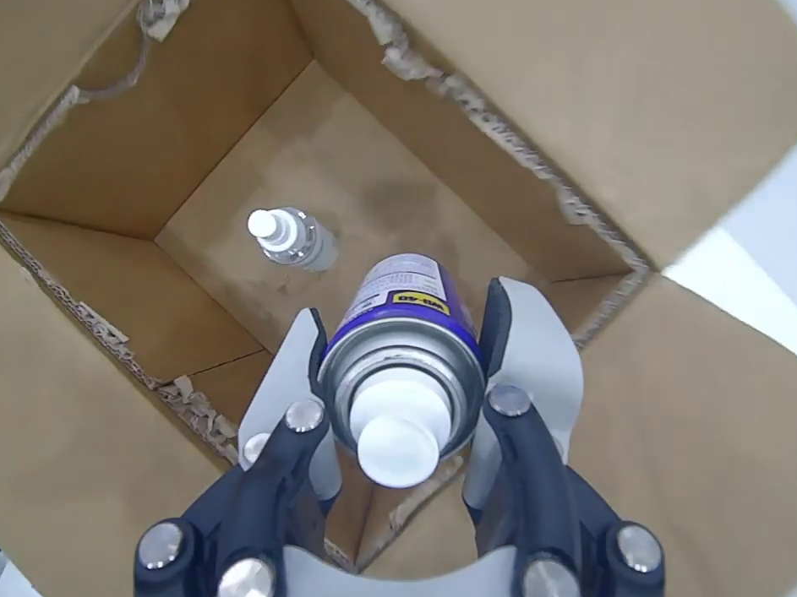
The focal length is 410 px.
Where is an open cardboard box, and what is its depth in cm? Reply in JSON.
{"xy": [649, 60], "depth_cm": 19.1}
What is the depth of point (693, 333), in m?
0.18
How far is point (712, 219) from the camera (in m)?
0.20
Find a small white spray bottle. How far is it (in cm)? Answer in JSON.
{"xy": [291, 239], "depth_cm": 26.0}
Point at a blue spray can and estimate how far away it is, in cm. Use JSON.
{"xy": [401, 346], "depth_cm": 9.6}
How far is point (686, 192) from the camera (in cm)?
20.0
